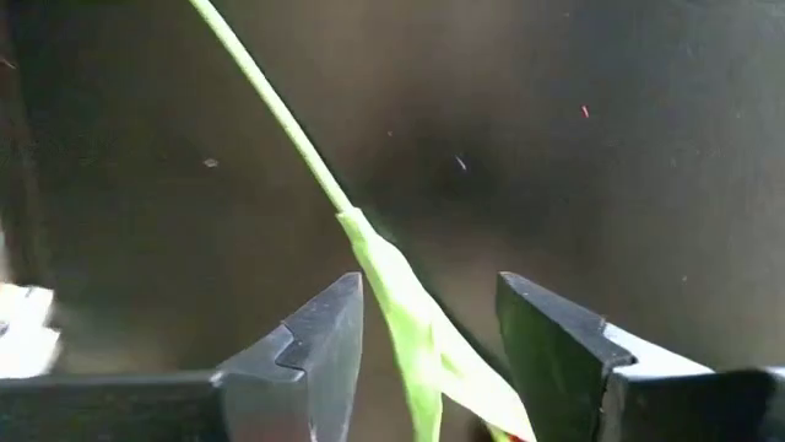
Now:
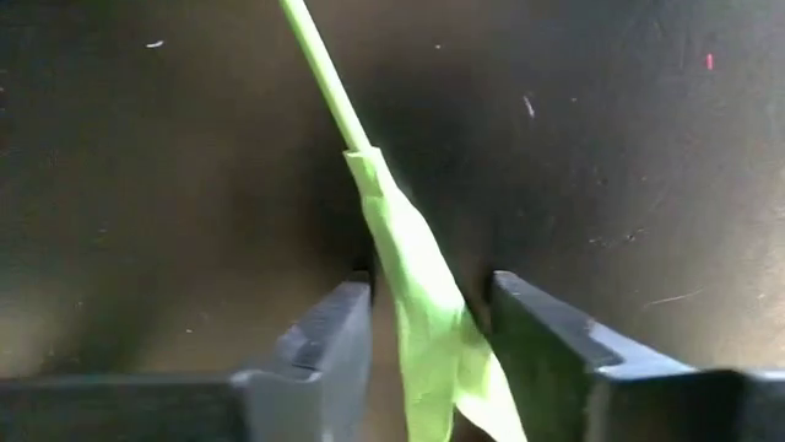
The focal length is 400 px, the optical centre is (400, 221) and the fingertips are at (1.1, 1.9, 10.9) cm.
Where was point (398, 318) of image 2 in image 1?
[388, 326]
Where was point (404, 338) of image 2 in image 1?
[395, 342]
